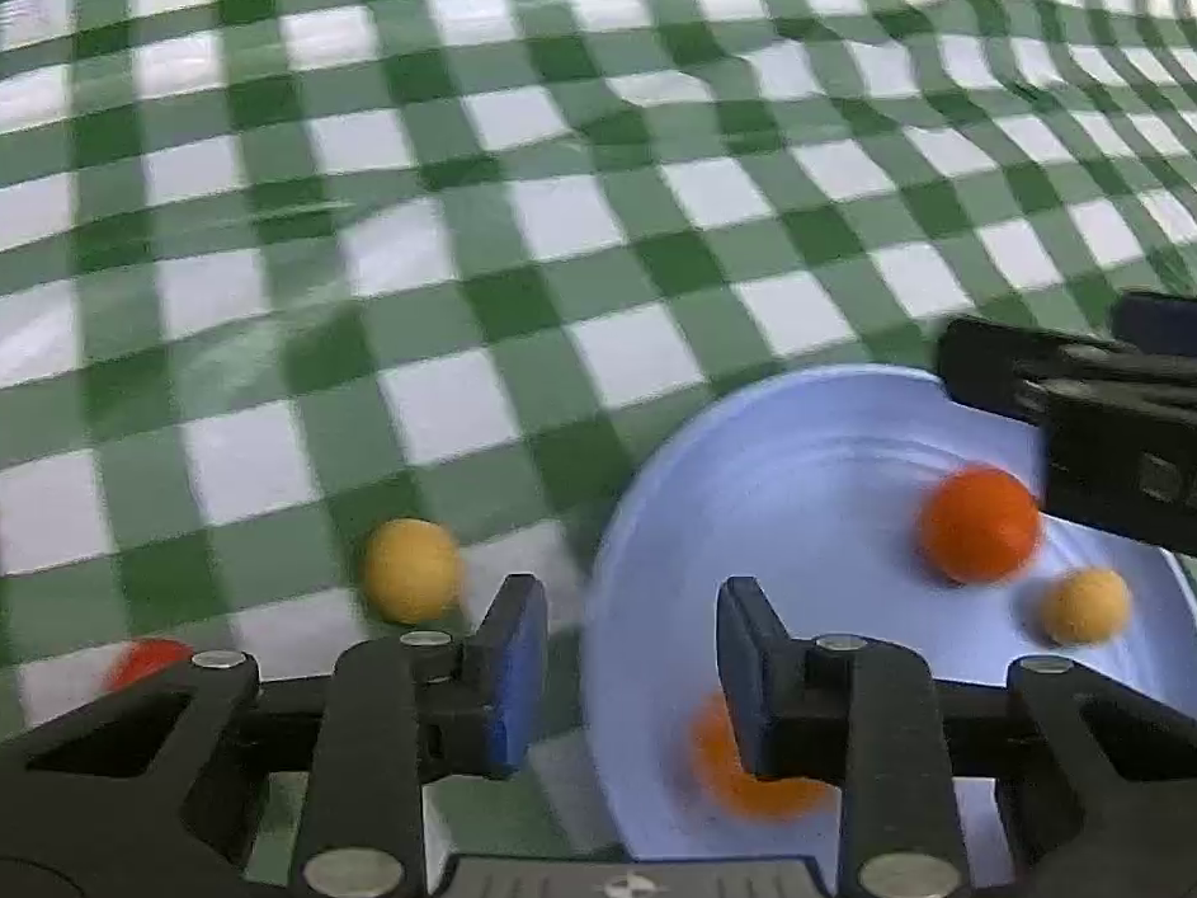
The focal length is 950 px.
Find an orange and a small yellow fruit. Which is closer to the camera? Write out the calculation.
Orange: at (983, 522), depth ≈ 25.5 cm
Small yellow fruit: at (411, 556), depth ≈ 22.7 cm
Depths: 22.7 < 25.5
Answer: small yellow fruit
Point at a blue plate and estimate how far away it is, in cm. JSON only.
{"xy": [800, 483], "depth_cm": 27.7}
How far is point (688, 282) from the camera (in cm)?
31.4
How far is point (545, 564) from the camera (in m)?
0.25
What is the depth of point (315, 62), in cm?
33.2
